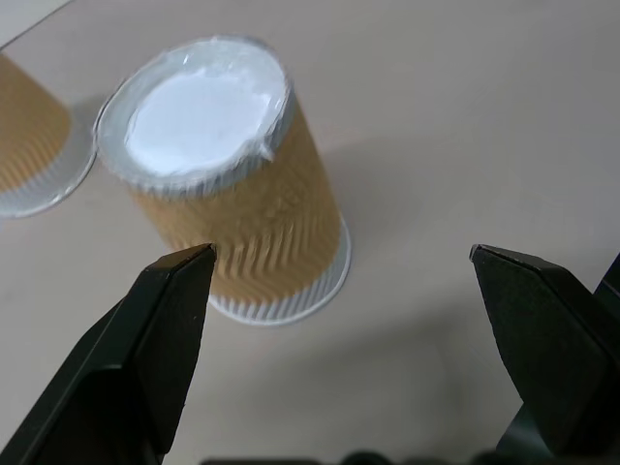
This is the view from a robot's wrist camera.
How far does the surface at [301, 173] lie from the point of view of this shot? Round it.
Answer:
12 centimetres
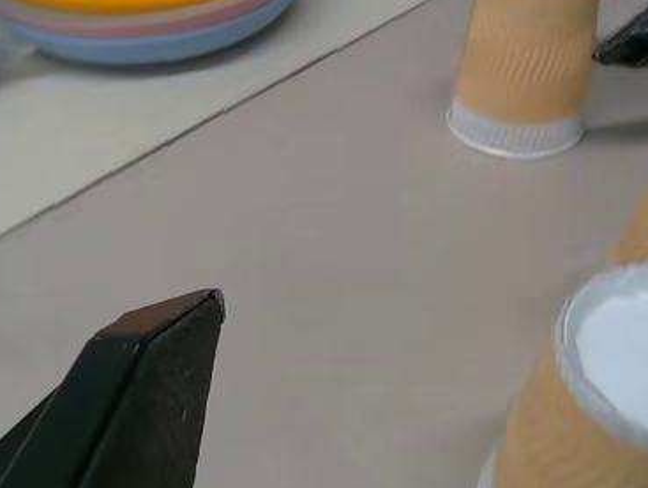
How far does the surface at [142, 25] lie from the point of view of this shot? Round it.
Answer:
39 centimetres
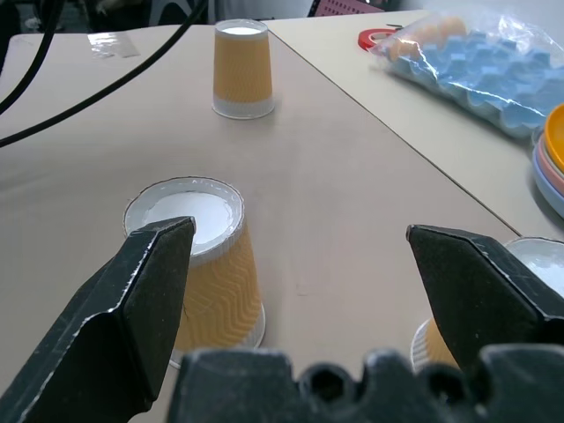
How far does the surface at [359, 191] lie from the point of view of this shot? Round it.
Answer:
31 centimetres
